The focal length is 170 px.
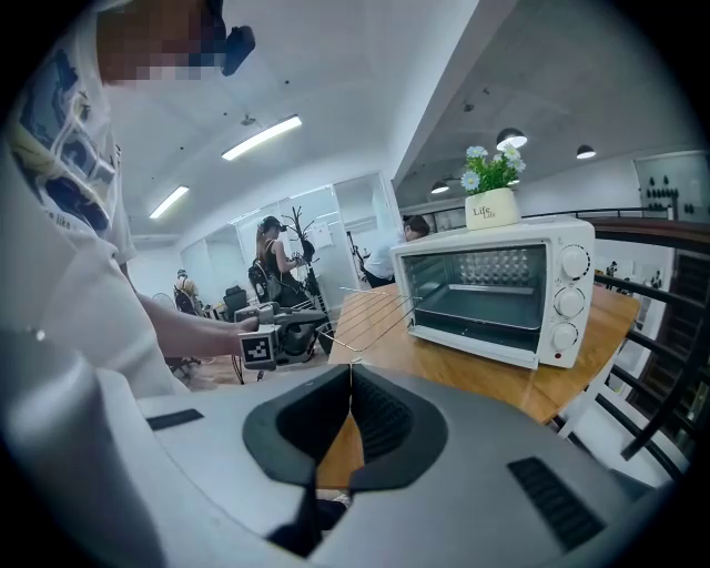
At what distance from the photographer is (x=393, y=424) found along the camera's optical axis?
0.208ft

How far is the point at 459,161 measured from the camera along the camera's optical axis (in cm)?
338.0

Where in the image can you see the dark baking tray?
(494, 308)

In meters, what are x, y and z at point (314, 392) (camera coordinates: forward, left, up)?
(0.072, 0.019, -0.054)

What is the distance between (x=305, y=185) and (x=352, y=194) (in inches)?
36.97

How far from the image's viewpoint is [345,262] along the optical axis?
324.1 centimetres

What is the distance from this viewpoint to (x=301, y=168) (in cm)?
277.2

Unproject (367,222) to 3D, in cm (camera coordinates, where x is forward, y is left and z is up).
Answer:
(337.3, -31.1, 125.2)

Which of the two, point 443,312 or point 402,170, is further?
point 402,170

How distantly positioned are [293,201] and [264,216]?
2.262ft

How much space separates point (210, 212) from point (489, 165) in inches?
184.27

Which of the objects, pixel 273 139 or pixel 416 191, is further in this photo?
pixel 416 191

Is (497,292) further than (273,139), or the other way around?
(273,139)

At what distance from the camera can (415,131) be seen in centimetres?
141.4

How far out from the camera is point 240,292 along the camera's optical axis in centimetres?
318.7

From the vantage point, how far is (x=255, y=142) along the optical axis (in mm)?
1726

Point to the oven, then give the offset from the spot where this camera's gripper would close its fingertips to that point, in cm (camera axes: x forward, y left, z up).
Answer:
(499, 284), offset (31.6, -46.4, 4.6)

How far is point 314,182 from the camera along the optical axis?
2868mm

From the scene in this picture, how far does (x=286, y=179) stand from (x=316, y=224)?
3.622 ft
